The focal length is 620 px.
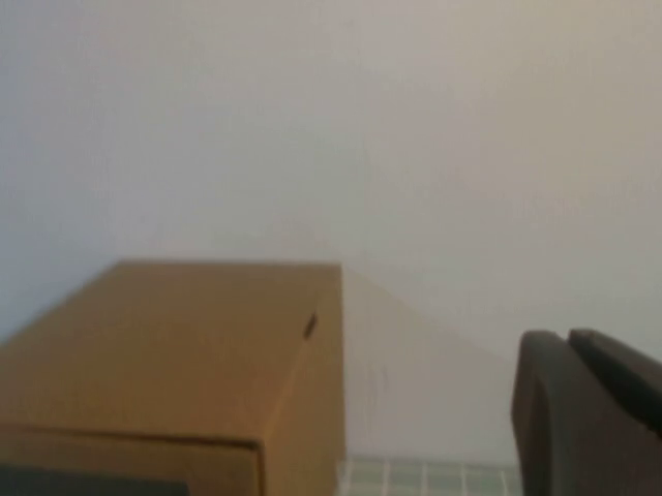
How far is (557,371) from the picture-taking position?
0.312 feet

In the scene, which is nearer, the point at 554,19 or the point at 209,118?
the point at 554,19

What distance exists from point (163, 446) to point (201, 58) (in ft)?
1.410

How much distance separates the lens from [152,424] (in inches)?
17.05

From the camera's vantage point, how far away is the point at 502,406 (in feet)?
2.460

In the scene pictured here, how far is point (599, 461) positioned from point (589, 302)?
0.674m

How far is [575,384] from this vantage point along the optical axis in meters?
0.091

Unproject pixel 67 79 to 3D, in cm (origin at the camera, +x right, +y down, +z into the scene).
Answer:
(-28.7, -19.9, 70.9)

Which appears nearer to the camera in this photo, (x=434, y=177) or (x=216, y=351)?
(x=216, y=351)

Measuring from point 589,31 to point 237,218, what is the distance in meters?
0.415

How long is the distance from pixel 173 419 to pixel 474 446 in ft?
1.515

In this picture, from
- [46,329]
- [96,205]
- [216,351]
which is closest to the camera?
[216,351]

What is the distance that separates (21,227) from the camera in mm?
779

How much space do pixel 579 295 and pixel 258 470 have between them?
43.6cm

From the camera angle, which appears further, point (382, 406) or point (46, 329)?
point (382, 406)

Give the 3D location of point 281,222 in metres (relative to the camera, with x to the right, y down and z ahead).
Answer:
(-0.047, -0.038, 0.720)

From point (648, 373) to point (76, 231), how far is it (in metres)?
0.762

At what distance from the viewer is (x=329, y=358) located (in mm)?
650

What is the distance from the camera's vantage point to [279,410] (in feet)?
1.485

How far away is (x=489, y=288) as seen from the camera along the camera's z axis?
705mm

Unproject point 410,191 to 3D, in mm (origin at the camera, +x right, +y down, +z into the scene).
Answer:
(96, -70, 684)

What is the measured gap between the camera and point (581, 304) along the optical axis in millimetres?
694

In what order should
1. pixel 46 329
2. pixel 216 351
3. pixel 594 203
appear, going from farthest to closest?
pixel 594 203 → pixel 46 329 → pixel 216 351
